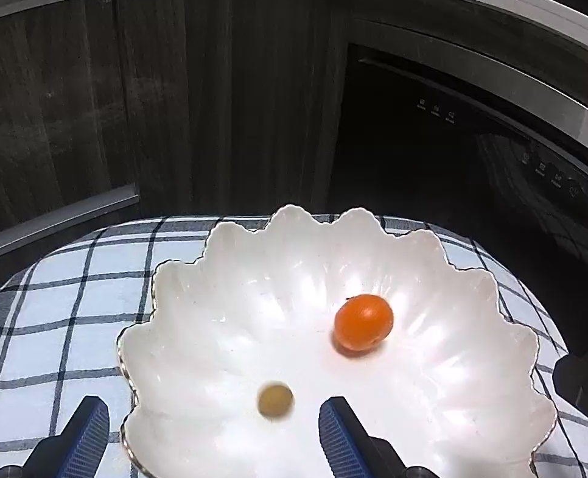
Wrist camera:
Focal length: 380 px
the spot at (164, 327) distance from viewpoint: 224 mm
the spot at (8, 426) depth estimate: 179 mm
the spot at (302, 375) distance from lens: 260 mm
the spot at (203, 171) distance from viewpoint: 635 mm
